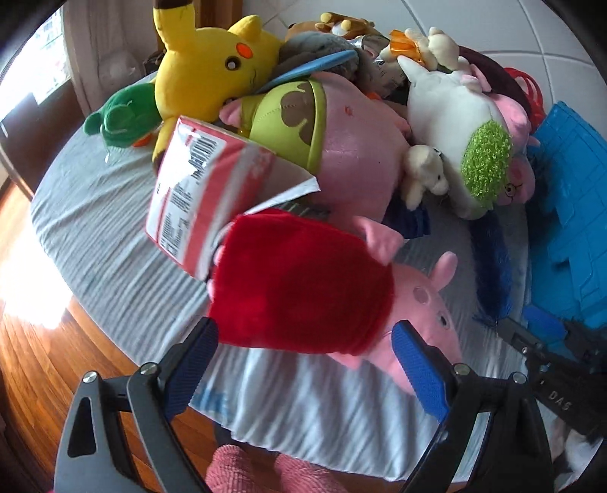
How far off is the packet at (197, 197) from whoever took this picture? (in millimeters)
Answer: It's about 151 millimeters away.
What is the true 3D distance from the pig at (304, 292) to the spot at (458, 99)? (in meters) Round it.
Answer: I get 0.23 meters.
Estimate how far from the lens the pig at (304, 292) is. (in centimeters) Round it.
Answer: I'd say 12 centimeters.
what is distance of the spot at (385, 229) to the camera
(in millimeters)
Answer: The spot at (385, 229) sits about 151 millimeters away.
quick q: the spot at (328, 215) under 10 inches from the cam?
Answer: Yes.
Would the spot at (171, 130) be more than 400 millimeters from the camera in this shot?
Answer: No.
